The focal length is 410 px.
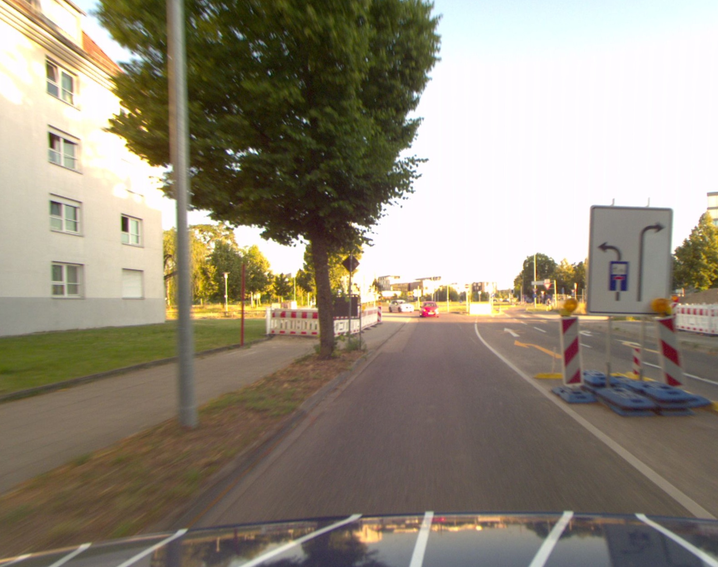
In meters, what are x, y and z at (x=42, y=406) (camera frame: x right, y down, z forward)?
(-4.59, 1.88, 7.02)

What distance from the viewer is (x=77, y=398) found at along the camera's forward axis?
7503 mm

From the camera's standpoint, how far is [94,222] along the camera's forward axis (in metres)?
21.0

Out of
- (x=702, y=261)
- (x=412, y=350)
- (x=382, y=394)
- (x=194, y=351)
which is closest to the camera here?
(x=382, y=394)

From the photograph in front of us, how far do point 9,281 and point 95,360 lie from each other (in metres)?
8.80

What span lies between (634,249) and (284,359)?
9.15m

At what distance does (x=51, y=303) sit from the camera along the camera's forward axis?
1871 centimetres

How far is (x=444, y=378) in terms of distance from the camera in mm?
8756

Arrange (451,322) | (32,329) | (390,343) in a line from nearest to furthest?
(390,343) → (32,329) → (451,322)

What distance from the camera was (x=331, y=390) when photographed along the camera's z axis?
7.71 metres

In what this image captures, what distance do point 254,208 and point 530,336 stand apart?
12.0m

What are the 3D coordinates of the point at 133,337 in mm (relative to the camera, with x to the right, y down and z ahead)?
(-8049, 2092, 16941)

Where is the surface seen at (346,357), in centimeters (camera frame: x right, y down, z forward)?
(-20, 208, 1157)

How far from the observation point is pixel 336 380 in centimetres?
858

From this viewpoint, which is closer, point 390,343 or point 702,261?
point 390,343

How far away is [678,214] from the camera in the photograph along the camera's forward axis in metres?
5.19

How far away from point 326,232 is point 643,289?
252 inches

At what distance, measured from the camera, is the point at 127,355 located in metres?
11.9

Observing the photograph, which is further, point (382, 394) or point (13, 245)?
point (13, 245)

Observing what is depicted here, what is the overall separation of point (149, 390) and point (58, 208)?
49.2 ft

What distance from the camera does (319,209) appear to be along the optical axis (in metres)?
9.06

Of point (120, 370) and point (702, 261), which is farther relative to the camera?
point (702, 261)

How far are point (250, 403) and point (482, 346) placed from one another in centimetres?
983
